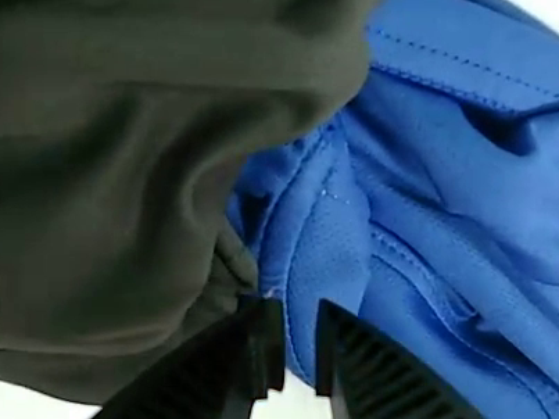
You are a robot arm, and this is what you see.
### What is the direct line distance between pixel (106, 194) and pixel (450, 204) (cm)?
7.2

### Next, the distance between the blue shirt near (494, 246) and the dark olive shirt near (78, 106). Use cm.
9.4

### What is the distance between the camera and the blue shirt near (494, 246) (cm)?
14.2

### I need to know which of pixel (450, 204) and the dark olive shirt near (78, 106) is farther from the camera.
pixel (450, 204)

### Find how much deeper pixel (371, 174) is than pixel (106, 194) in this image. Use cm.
2.1

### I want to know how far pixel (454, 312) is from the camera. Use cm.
16.1

